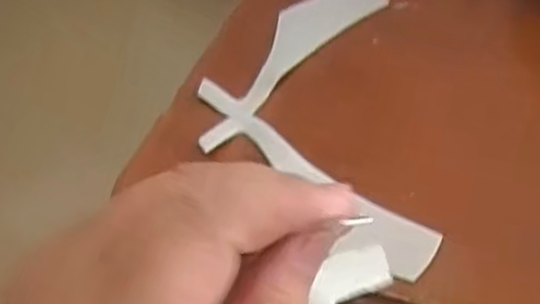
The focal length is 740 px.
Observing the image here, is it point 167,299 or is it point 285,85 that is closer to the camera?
point 167,299

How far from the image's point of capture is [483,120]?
569 millimetres

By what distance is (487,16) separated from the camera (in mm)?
611

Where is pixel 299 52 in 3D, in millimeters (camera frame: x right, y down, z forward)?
(24, -78, 582)

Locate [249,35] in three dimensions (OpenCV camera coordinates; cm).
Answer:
(-1.7, -9.6, 61.5)

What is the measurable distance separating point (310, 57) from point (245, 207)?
0.413 meters

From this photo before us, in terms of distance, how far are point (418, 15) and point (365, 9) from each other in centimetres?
4.5

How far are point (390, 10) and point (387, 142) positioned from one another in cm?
12.6

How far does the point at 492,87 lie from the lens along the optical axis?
58.3cm

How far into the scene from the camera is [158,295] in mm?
167

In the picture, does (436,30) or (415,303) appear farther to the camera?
(436,30)

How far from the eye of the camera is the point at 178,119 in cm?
54.0

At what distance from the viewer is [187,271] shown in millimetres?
170

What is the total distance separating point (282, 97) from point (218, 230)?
0.388 meters

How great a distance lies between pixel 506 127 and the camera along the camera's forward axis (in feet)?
1.860

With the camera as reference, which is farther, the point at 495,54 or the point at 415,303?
the point at 495,54

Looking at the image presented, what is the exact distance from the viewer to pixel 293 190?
0.185 meters

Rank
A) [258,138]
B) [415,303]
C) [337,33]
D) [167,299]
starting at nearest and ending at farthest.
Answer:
[167,299]
[415,303]
[258,138]
[337,33]

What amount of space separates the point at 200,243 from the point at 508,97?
46.3cm

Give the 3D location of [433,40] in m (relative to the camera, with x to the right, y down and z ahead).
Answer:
(0.132, -0.091, 0.595)

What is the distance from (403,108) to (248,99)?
11.8cm

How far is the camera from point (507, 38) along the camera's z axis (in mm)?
601

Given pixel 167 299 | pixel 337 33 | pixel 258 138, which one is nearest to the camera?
pixel 167 299
